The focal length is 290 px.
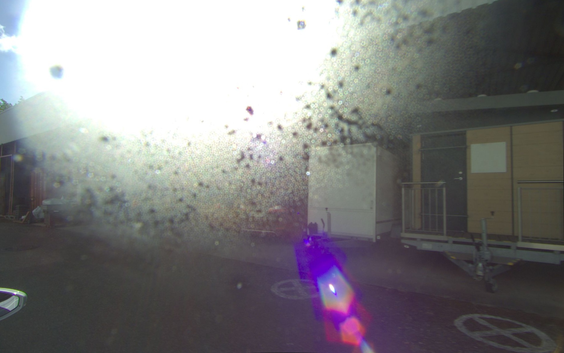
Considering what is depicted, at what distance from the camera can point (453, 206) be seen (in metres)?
5.87

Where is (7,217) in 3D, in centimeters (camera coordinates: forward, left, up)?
(1480, 1410, -175)

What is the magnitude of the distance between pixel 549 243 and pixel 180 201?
1128 cm

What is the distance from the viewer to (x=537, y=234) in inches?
200

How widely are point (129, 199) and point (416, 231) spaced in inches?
379

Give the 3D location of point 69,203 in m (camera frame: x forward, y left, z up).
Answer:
(12.39, 9.15, -0.88)

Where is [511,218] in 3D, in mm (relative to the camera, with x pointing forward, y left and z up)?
(5282, -4205, -649)

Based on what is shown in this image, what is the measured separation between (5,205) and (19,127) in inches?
175

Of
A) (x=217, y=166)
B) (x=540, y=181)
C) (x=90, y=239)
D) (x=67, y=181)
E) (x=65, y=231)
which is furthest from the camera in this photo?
(x=217, y=166)

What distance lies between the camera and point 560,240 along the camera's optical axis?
4843mm

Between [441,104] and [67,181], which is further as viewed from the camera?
[67,181]

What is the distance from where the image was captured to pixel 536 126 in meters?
5.16

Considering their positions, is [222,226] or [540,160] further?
[222,226]

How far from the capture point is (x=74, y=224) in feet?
39.5

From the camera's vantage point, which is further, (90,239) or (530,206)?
(90,239)

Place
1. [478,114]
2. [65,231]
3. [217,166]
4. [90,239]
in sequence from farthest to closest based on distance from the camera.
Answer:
[217,166], [65,231], [90,239], [478,114]

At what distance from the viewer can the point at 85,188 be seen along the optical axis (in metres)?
13.3

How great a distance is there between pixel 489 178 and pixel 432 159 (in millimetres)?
1063

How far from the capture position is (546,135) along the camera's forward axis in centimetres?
507

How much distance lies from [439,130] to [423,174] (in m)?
0.93

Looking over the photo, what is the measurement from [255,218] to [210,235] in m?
2.42

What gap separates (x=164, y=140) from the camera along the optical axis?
20.3 metres

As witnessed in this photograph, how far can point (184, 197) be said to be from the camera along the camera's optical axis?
12.2 meters
